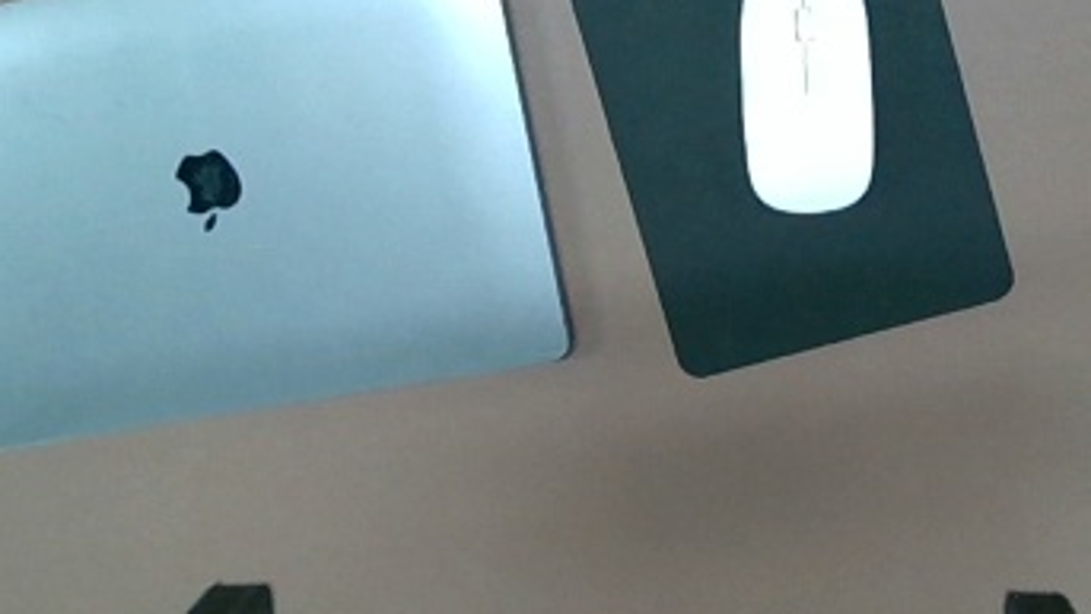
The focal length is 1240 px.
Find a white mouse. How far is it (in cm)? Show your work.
Position in the image: (806, 42)
Opposite edges: (742, 90), (869, 90)
Apparent size = 869 − 742 = 127 px
True size ≈ 5.8 cm
Distance from the camera = focal length × true size ÷ apparent size = 1240 × 5.8 ÷ 127 = 56.6 cm
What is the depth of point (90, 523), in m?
0.616
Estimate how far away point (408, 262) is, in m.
0.576
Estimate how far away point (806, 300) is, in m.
0.580
